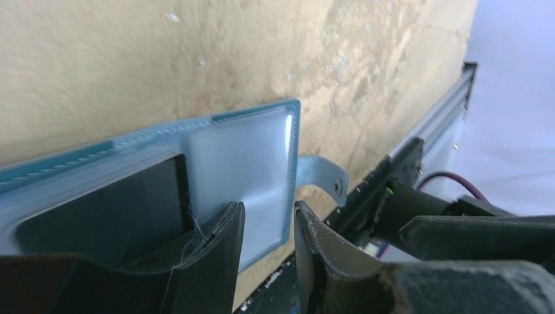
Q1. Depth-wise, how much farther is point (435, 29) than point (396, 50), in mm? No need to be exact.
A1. 48

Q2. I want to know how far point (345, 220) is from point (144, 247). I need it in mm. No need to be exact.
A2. 182

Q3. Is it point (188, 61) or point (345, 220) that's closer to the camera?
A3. point (188, 61)

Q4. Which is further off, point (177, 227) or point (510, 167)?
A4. point (510, 167)

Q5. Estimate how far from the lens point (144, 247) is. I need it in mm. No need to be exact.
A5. 113

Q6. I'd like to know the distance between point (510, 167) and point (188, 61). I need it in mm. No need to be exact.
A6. 542

